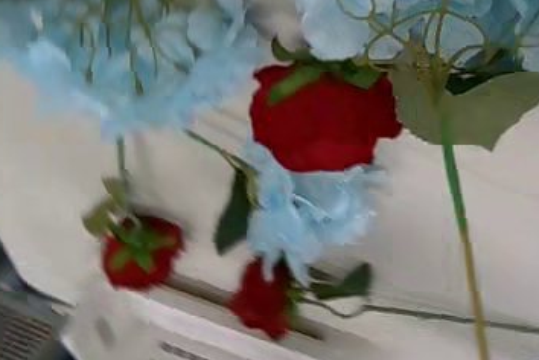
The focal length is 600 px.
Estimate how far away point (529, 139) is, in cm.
37.7
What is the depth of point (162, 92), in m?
0.34
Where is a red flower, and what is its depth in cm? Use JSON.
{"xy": [328, 121], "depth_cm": 31.6}
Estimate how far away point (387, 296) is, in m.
0.64
